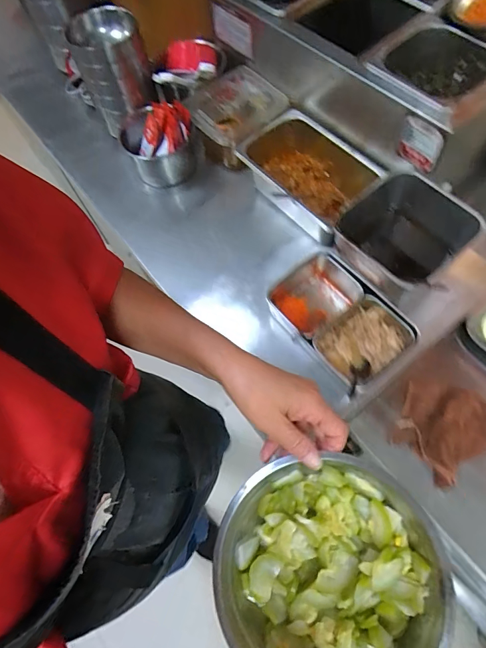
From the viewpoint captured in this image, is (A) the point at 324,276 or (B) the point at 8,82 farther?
(B) the point at 8,82

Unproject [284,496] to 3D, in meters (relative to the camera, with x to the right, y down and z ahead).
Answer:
(0.039, 0.162, 0.375)

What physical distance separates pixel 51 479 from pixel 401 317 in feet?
1.744

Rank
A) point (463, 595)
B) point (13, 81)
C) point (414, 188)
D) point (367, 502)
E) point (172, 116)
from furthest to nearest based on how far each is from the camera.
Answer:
point (13, 81), point (463, 595), point (172, 116), point (414, 188), point (367, 502)

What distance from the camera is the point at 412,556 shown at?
33.7cm

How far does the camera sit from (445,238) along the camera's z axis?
66.3cm

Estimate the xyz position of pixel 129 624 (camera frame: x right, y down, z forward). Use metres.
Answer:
(-0.343, 0.905, 1.204)

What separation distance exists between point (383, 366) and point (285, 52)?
583 millimetres

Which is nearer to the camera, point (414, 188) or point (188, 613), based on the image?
point (414, 188)

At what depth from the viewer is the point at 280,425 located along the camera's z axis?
0.347 m

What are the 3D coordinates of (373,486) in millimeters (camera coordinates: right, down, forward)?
(116, 144, 354)

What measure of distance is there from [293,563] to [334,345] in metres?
0.358

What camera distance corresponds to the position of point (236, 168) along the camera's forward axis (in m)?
0.860

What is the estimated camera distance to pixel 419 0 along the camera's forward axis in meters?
0.663

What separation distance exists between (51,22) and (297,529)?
1.146 metres

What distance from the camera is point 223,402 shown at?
137.2cm

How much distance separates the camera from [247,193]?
2.711ft

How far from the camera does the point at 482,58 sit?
2.052 ft

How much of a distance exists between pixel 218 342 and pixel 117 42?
0.733 meters

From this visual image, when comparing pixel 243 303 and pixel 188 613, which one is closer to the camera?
pixel 243 303

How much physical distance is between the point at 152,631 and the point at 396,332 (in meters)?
1.182

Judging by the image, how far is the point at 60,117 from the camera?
3.763 feet

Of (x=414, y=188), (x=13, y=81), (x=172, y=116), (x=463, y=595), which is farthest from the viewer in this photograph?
(x=13, y=81)
